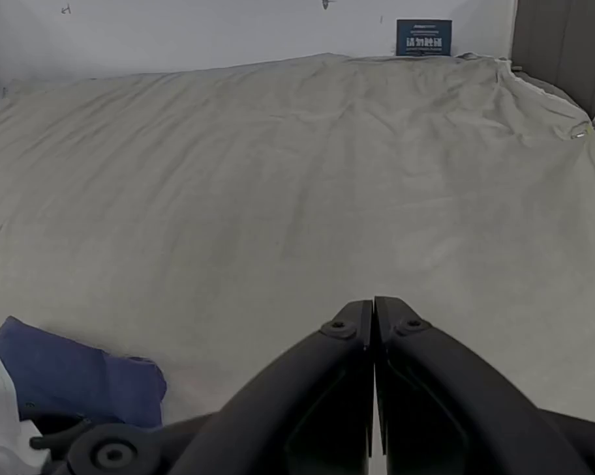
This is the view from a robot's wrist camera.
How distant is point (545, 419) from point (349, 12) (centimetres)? Roughly 115.2cm
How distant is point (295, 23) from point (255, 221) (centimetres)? Roughly 80.8cm
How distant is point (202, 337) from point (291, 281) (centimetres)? Roughly 11.5cm
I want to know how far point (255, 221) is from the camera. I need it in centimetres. Roughly 49.4cm
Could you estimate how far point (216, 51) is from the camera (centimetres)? Roughly 109.8cm
